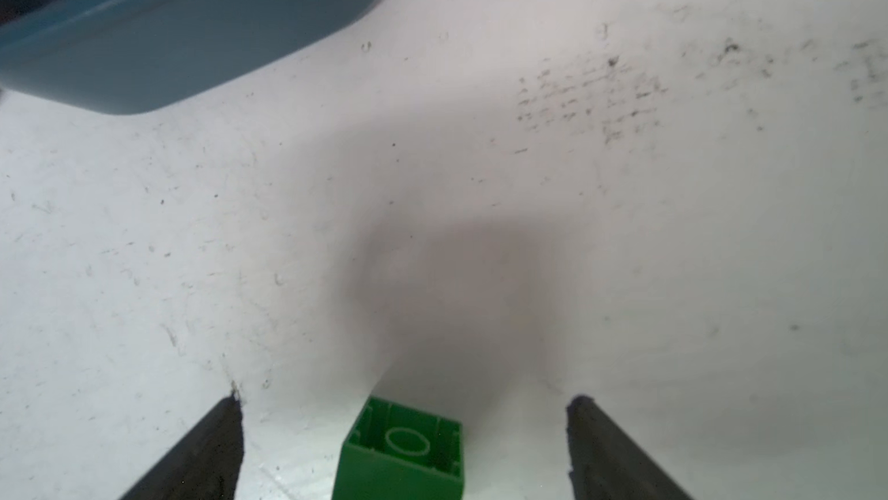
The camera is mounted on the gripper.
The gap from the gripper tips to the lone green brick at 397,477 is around 0.015 metres.
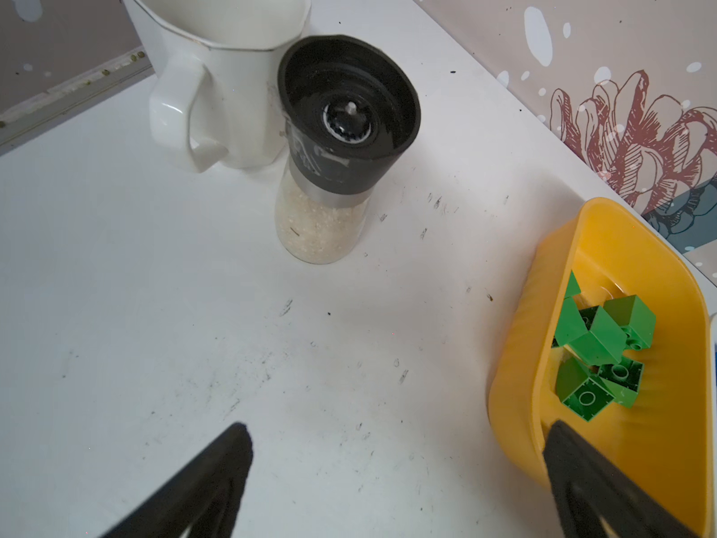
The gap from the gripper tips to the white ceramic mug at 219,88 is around 0.169 metres.
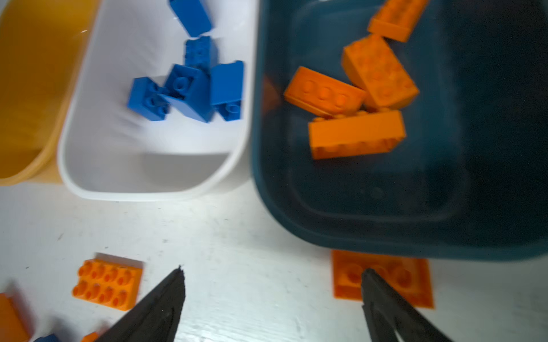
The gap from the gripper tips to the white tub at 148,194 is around 0.094 metres.
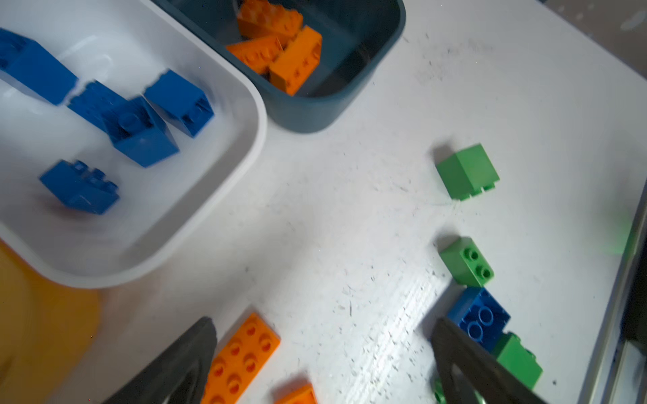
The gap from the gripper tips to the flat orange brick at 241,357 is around 0.116 metres.
